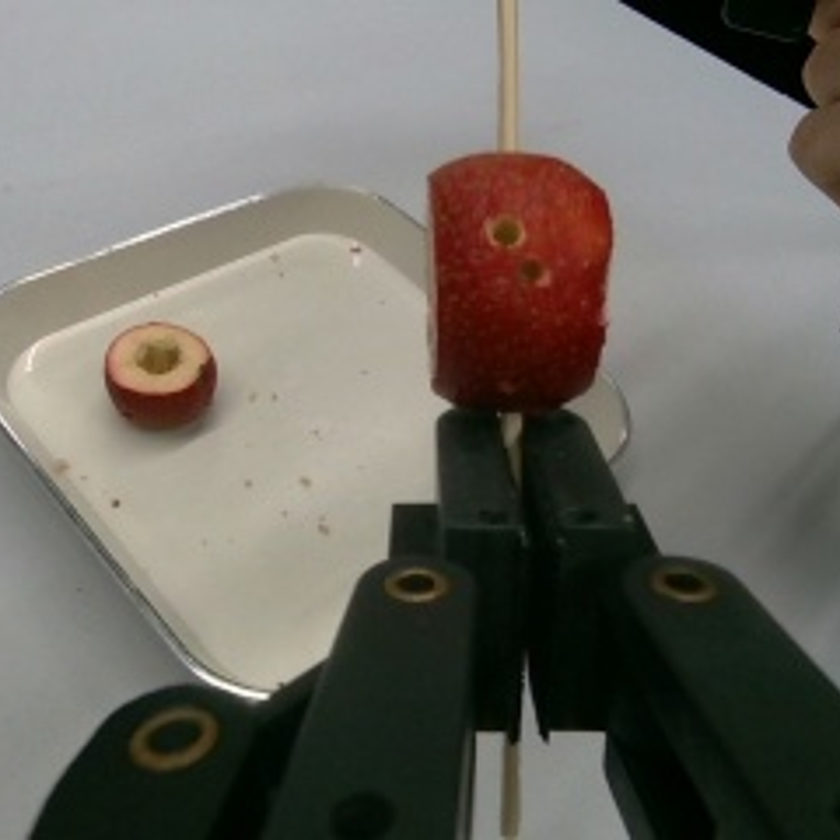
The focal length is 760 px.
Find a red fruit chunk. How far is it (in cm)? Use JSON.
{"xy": [516, 208], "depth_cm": 8.7}
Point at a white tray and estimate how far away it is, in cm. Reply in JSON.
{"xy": [229, 512], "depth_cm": 19.9}
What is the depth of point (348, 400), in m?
0.232
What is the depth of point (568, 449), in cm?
9.1
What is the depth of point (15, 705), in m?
0.162
